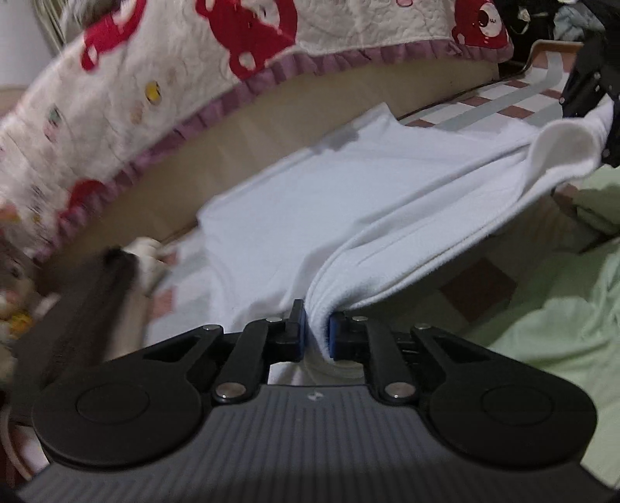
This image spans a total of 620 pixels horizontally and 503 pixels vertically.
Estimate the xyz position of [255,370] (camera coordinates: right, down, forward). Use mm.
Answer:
(-14, 32, 67)

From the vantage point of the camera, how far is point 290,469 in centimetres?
4.0

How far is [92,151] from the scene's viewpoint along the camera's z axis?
1.499 feet

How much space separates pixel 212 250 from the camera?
0.511m

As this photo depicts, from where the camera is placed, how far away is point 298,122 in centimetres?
60.0

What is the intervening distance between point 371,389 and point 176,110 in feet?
1.960

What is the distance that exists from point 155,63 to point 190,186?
0.937 ft

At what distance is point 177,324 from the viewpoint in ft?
1.315

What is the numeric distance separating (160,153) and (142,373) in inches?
22.58

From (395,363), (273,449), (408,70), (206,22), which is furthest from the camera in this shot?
(408,70)

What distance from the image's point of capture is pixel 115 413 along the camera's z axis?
0.148 feet

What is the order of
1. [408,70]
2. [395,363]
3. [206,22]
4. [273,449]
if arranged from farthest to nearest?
1. [408,70]
2. [206,22]
3. [395,363]
4. [273,449]

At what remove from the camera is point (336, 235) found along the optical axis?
14.97 inches

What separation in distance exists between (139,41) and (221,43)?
0.181 metres

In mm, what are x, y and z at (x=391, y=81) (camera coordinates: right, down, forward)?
(190, -398, 611)

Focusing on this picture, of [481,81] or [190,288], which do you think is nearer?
[190,288]

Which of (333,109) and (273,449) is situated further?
(333,109)

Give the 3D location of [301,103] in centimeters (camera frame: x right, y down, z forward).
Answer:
(-2.7, -30.7, 57.9)

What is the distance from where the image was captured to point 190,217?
2.046ft

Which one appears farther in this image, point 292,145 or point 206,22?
point 292,145

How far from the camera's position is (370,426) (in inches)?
2.00

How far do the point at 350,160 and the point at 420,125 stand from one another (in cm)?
21.6
